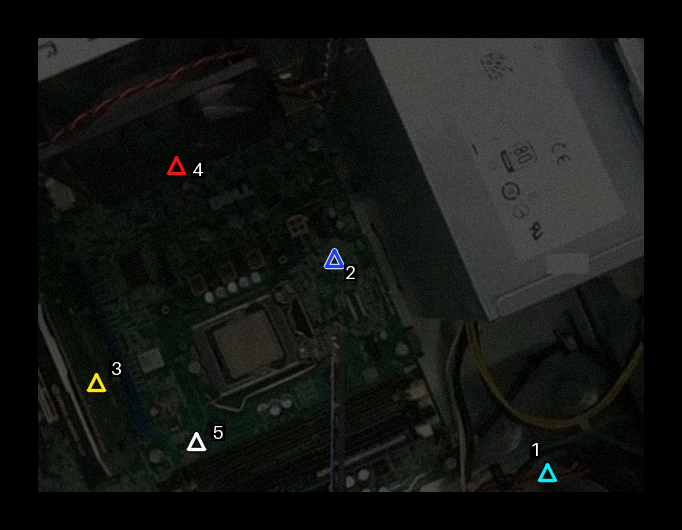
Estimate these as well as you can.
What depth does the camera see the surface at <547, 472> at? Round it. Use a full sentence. The camera is separated from the surface at <547, 472> by 14 inches.
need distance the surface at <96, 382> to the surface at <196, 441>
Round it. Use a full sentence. The segment joining the surface at <96, 382> and the surface at <196, 441> has a length of 3 inches.
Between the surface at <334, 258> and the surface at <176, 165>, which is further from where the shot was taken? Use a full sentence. Comparing the surface at <176, 165> with the surface at <334, 258>, the object at greater depth is the surface at <334, 258>.
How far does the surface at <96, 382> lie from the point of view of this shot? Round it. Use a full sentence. In this image, the depth of the surface at <96, 382> is roughly 12 inches.
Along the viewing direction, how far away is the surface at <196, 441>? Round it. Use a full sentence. The surface at <196, 441> lies at roughly 14 inches from the camera.
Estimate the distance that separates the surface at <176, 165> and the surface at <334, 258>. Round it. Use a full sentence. A straight line from the surface at <176, 165> to the surface at <334, 258> would be 4 inches long.
